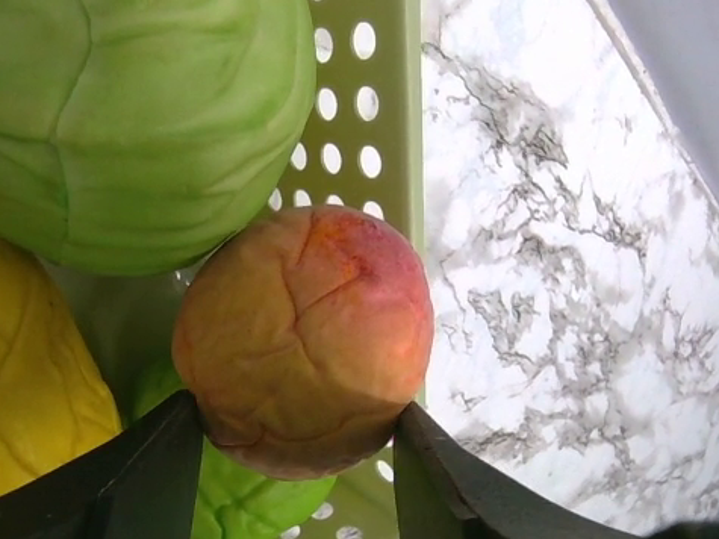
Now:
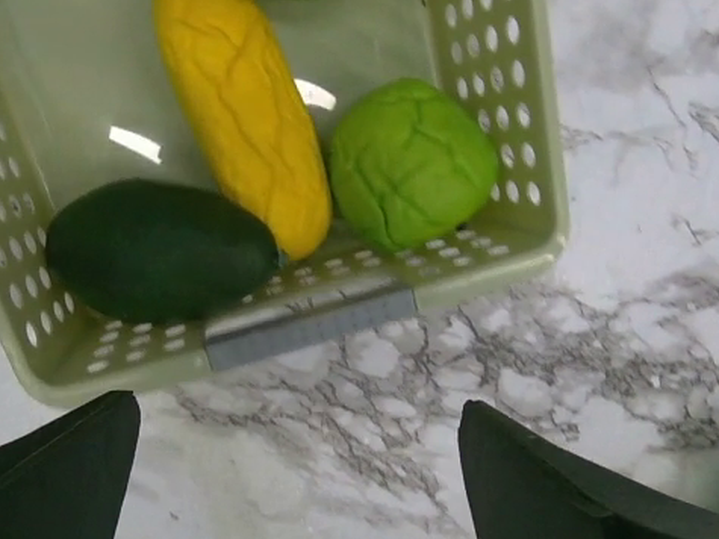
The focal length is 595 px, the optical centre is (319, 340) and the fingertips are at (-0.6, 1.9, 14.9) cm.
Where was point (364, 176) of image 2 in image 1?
[200, 490]
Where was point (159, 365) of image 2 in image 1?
out of view
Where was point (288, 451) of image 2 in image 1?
out of view
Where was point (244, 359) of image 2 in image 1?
out of view
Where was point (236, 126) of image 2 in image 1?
[8, 451]
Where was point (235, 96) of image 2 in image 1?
[5, 411]
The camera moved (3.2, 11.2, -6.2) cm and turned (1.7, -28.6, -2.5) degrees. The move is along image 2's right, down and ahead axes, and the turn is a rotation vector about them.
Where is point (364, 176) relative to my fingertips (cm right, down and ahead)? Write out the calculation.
In image 1: (200, 490)
Lens distortion: small
Without the rotation = (200, 490) rotated by (-1.7, 28.6, 2.5) degrees = (497, 514)
Disparity in y = 514 - 176 = 338 px
Pixels from centre = 514 - 340 = 174 px
Depth = (focal length * move down - pixels from centre * move ahead) / disparity = (595 * 11.2 - 174 * (-6.2)) / 338 = (6664 - (-1078.8)) / 338 = 7742.8 / 338 = 22.9 cm
Right of the camera = (x - centre x) * depth / focal length = (364 - 319) * 22.9 / 595 = 1.7 cm
Down from the camera = (y - centre y) * depth / focal length = (176 - 340) * 22.9 / 595 = -6.3 cm
From the fingertips = (right, down, depth) - fingertips = (1.7, -6.3, 22.9) - (-0.6, 1.9, 14.9) = (2.3, -8.2, 8.0) cm
Between the fingers? no
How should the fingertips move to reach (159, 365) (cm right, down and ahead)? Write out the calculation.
In image 1: out of view, so can't triangulate
Depth by eye ~ 21.3 cm
Right of the camera = (x - centre x) * depth / focal length = (159 - 319) * 21.3 / 595 = -5.7 cm
Down from the camera = (y - centre y) * depth / focal length = (365 - 340) * 21.3 / 595 = 0.9 cm
From the fingertips = (right, down, depth) - fingertips = (-5.7, 0.9, 21.3) - (-0.6, 1.9, 14.9) = (-5.1, -1.0, 6.4) cm
Between the fingers? no
